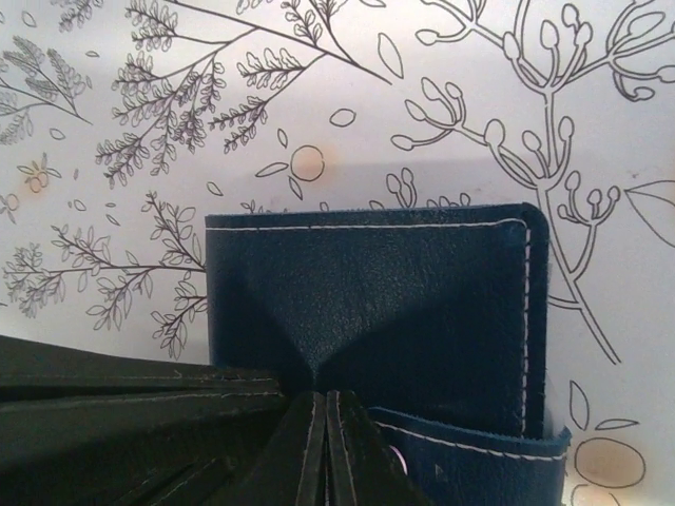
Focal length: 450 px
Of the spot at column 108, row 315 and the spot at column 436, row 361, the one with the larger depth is the spot at column 108, row 315.
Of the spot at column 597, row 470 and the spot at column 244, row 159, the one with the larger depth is the spot at column 244, row 159.
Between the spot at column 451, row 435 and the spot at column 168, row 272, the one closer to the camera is the spot at column 451, row 435.
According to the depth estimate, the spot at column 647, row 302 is 91 millimeters from the camera.
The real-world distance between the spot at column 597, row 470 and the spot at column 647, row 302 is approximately 37 millimeters.
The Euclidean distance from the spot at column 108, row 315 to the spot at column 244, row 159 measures 67 millimeters.
